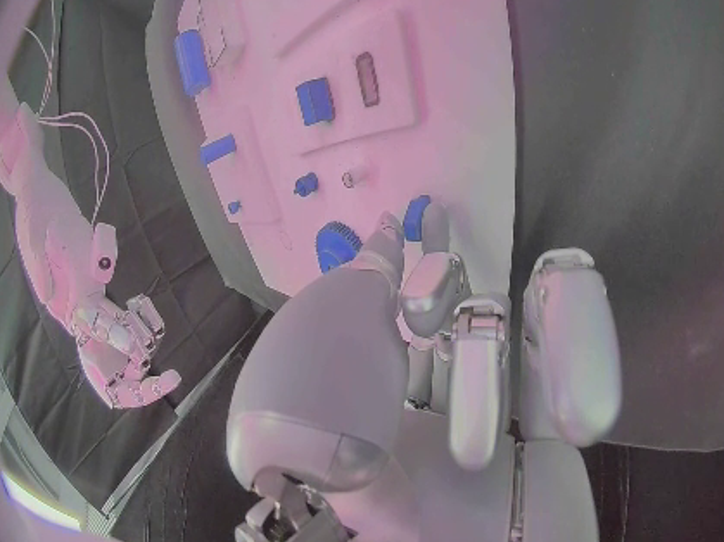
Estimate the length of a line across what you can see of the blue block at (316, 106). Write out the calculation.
True size: about 2.1 cm
Endpoints: (311, 82), (320, 121)
Size in pixels = sqrt((320 - 311)^2 + (121 - 82)^2) = 40 px
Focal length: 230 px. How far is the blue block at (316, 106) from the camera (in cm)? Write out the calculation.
Depth = focal length * true size / size in pixels = 230 * 2.1 / 40 = 12.1 cm
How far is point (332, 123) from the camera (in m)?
0.141
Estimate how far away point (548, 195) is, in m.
0.107
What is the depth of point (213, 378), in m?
0.866
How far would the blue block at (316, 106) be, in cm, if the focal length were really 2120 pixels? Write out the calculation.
Depth = focal length * true size / size in pixels = 2120 * 2.1 / 40 = 111.3 cm
